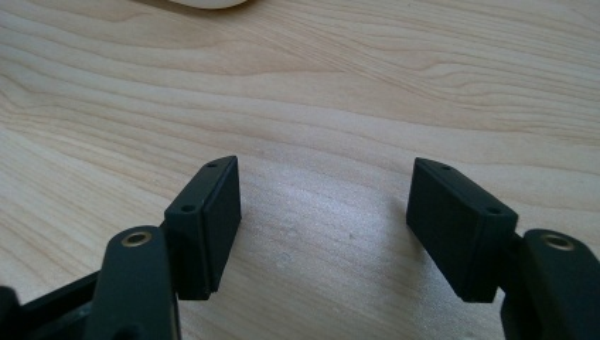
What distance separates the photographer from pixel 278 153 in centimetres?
11.9

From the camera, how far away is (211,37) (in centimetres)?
15.2

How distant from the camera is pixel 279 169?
11.5 cm

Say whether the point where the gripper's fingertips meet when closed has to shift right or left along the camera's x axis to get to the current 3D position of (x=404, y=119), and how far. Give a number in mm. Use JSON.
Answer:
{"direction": "right", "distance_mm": 34}

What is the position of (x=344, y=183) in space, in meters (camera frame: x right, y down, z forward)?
(0.016, 0.005, 0.112)

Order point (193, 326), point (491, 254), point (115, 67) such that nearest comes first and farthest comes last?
point (491, 254)
point (193, 326)
point (115, 67)

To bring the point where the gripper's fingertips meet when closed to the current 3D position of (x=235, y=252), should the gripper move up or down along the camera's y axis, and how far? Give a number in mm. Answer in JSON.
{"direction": "down", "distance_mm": 21}

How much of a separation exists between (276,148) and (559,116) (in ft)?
0.390

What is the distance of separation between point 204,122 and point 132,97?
0.037m

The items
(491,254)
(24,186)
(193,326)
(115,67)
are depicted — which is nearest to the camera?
(491,254)

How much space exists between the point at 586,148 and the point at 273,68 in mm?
132

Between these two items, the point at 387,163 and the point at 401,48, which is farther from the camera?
the point at 401,48

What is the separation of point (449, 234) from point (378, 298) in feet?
0.109

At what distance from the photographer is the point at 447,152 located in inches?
4.70

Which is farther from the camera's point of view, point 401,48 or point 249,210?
point 401,48

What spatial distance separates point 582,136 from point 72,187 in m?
0.198

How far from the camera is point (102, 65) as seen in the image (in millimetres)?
143

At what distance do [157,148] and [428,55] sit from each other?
0.128 metres

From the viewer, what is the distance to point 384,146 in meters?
0.120

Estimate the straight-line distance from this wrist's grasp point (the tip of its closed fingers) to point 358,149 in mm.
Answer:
21

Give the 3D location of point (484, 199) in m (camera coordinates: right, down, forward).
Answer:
(0.041, 0.006, 0.068)

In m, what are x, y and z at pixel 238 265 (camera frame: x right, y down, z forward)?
(-0.020, 0.031, 0.098)

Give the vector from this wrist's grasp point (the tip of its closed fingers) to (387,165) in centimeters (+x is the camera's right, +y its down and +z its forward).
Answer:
(2.4, -0.8, 0.4)

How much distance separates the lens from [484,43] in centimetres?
15.0

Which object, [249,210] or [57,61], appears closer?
[249,210]

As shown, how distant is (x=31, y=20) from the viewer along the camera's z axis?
6.24 inches

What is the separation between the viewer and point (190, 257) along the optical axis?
0.066 metres
